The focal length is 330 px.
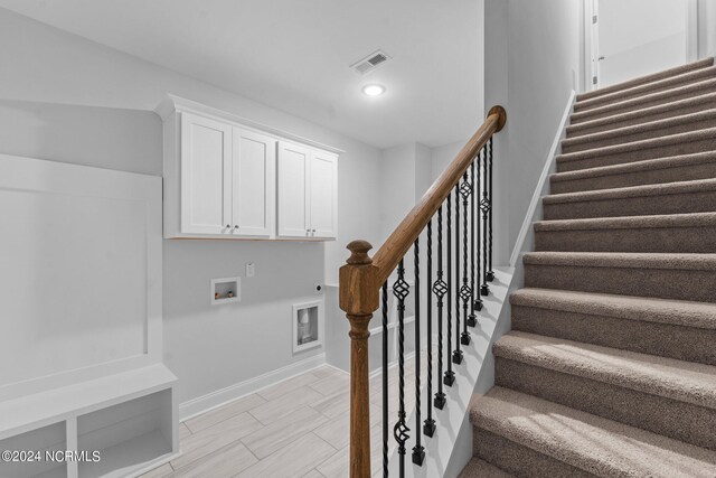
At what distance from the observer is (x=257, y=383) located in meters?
3.17

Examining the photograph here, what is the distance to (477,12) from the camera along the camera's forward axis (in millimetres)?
2090

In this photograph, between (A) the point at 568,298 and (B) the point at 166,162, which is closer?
(A) the point at 568,298

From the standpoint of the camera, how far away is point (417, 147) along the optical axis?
4.58 meters

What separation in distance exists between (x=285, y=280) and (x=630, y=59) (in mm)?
5257

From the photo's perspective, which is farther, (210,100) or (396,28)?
(210,100)

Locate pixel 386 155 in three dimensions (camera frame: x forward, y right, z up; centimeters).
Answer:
(486, 43, 125)

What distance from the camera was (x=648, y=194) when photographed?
68.5 inches

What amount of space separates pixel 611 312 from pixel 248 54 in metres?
2.78

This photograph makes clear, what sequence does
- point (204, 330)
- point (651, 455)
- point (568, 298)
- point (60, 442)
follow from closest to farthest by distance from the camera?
point (651, 455), point (568, 298), point (60, 442), point (204, 330)

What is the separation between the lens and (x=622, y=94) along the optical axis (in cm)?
284

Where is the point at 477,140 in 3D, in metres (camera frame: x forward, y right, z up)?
(1.57, 0.58, 0.48)

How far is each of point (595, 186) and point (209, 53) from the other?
288cm

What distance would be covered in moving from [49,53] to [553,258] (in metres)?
3.34

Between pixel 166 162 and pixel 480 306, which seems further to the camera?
pixel 166 162

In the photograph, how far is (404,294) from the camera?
1126 mm

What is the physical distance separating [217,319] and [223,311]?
82mm

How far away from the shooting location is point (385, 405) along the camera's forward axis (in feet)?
3.57

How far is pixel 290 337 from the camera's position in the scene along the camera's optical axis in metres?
3.49

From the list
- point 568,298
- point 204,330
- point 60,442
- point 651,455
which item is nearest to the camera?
point 651,455

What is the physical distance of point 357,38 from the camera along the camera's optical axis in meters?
2.33

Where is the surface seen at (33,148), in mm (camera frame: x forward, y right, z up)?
(2053, -2052, 572)

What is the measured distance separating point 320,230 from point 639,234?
259cm
